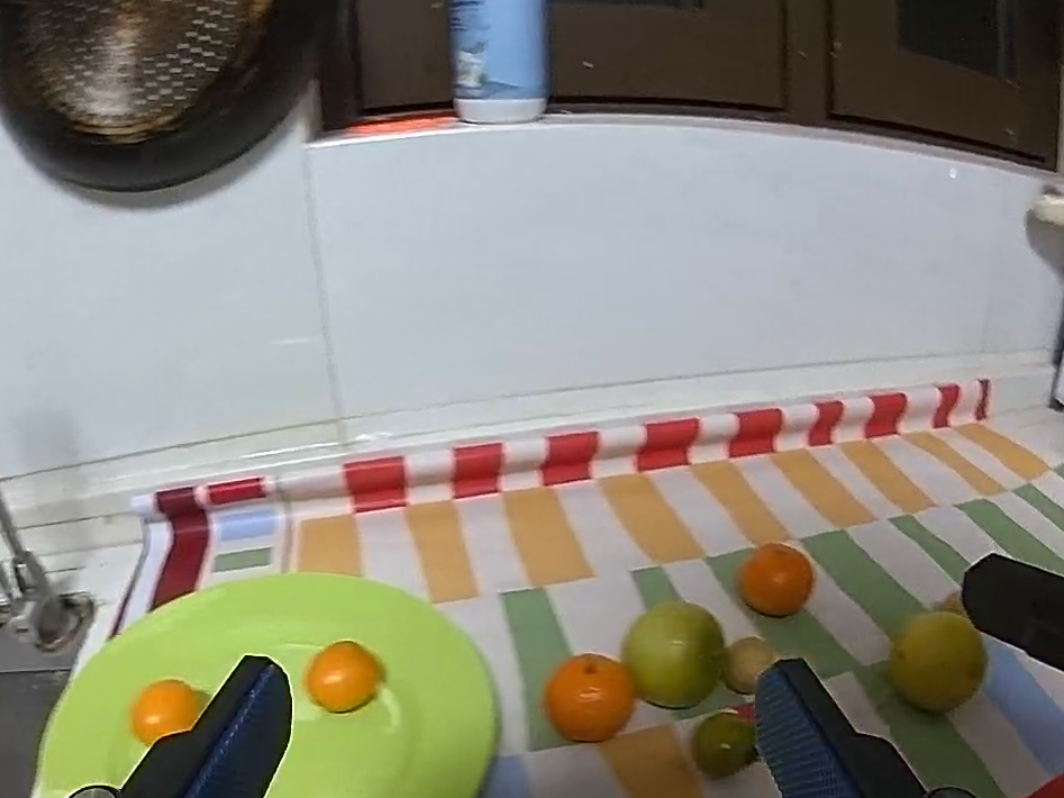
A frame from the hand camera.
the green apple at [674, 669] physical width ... 4.8 centimeters
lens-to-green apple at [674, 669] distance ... 28.8 centimeters
